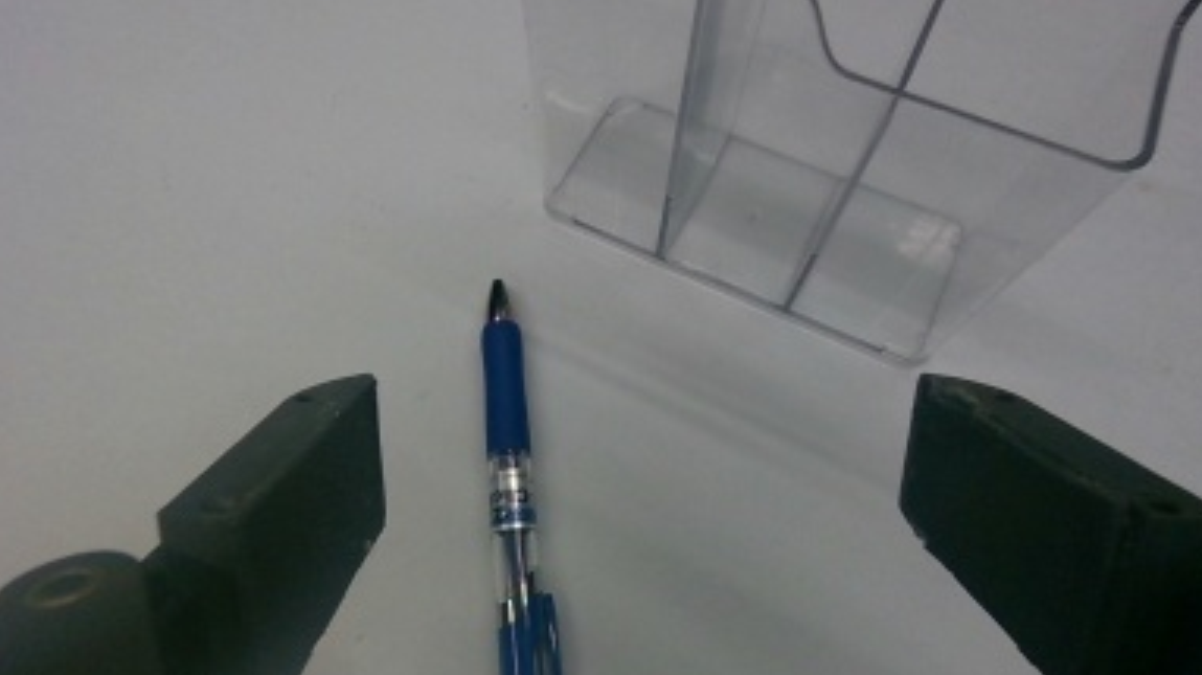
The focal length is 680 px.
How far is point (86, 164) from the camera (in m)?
0.233
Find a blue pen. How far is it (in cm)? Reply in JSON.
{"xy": [541, 660], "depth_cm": 16.1}
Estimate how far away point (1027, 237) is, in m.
0.141
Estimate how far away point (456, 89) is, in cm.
24.6
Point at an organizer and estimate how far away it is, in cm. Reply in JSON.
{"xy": [842, 149], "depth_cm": 14.4}
